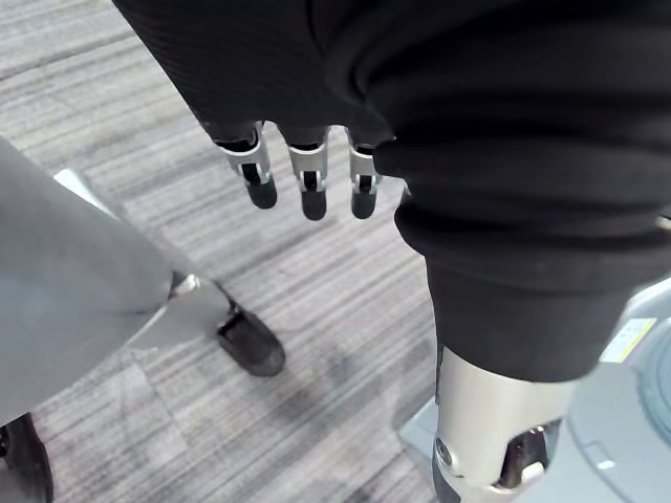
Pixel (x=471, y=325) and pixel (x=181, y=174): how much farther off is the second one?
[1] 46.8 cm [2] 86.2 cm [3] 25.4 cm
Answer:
1
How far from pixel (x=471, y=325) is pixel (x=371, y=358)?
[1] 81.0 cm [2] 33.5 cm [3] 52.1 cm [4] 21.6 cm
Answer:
3
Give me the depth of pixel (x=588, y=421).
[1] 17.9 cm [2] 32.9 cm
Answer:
2
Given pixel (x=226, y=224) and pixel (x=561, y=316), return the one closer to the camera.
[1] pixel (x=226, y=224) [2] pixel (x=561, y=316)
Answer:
2
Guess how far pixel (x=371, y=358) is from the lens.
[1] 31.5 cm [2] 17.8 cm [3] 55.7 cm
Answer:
3
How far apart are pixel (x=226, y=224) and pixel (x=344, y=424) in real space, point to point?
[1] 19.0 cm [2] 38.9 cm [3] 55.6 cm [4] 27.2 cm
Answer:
2
